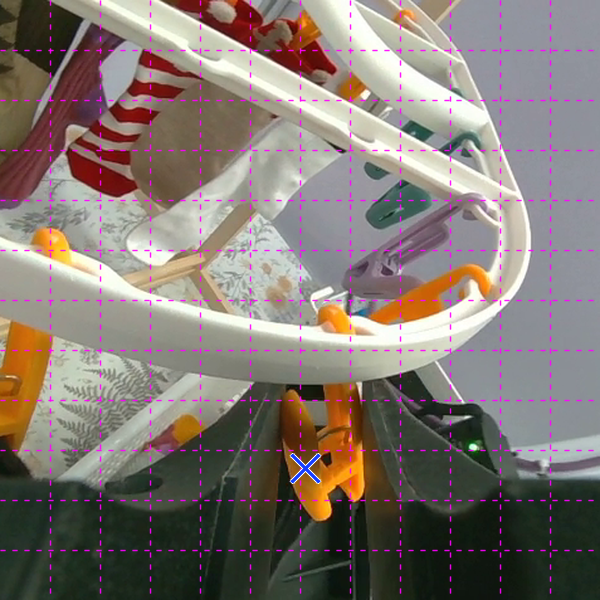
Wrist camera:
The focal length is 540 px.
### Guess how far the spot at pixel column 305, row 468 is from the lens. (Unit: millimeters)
135mm, roughly.

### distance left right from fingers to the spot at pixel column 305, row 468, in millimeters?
Just about 4mm to the left.

